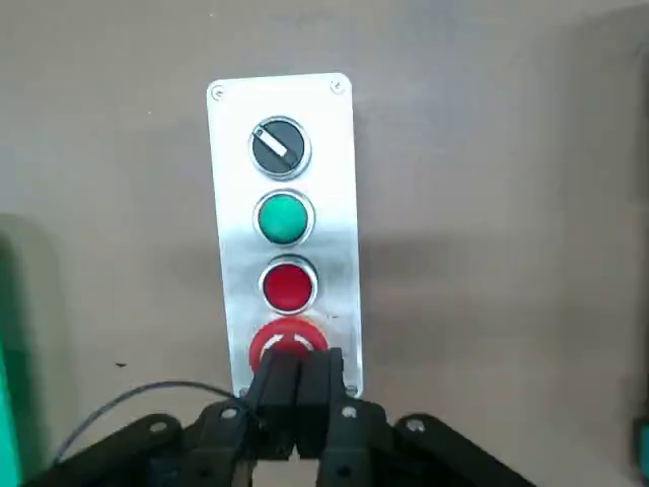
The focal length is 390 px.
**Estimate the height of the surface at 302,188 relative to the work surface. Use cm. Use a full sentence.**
The surface at 302,188 is 6.9 centimeters above the work surface.

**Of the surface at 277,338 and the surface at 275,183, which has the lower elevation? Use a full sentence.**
Of the surface at 277,338 and the surface at 275,183, the surface at 275,183 is lower.

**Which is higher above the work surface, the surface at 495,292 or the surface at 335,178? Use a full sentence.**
Of the surface at 495,292 and the surface at 335,178, the surface at 335,178 is higher.

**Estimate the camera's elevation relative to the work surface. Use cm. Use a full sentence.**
The lens's height over the work surface is 26.4 centimeters.

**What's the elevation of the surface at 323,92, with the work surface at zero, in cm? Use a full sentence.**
Measured up from the work surface, the surface at 323,92 is at 6.7 centimeters.

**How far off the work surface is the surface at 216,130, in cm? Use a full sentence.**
Relative to the work surface, the height of the surface at 216,130 is 6.8 centimeters.

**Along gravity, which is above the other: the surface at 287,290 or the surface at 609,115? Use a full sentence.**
The one that's higher is the surface at 287,290.

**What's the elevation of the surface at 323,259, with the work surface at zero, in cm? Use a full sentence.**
Relative to the work surface, the height of the surface at 323,259 is 6.9 centimeters.

